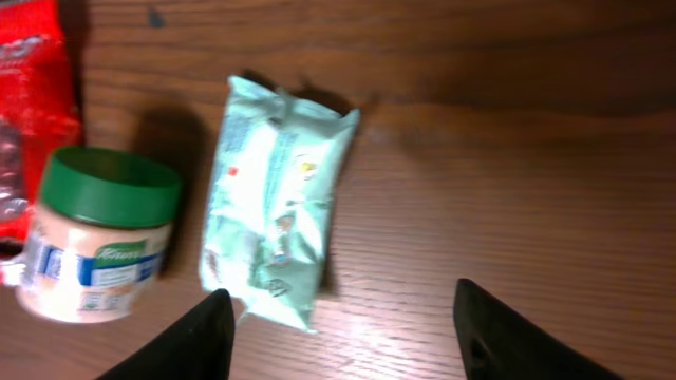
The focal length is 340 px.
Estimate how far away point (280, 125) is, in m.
0.173
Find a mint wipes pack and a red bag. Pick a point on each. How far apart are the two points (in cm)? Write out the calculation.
Mint wipes pack: pixel (285, 135), depth ≈ 17.0 cm
Red bag: pixel (40, 127), depth ≈ 22.1 cm
Difference across the image ≈ 16.8 cm
Depth difference = 22.1 − 17.0 = 5.1 cm
Straight-line distance = √(difference across the image² + depth difference²) = √(16.8² + 5.1²) = 17.6 cm
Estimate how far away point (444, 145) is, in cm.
17.6
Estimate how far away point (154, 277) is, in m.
0.208
